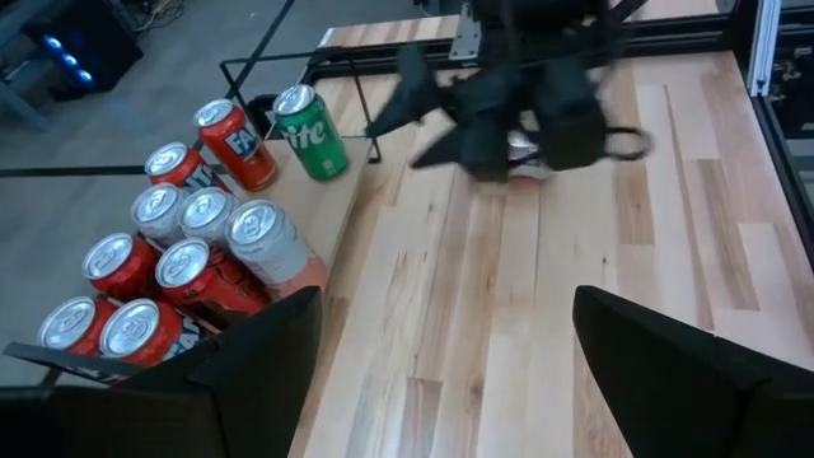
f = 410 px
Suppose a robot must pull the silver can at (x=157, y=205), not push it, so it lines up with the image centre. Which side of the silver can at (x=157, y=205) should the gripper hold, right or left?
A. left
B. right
B.
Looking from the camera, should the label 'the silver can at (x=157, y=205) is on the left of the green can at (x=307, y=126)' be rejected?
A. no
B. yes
A.
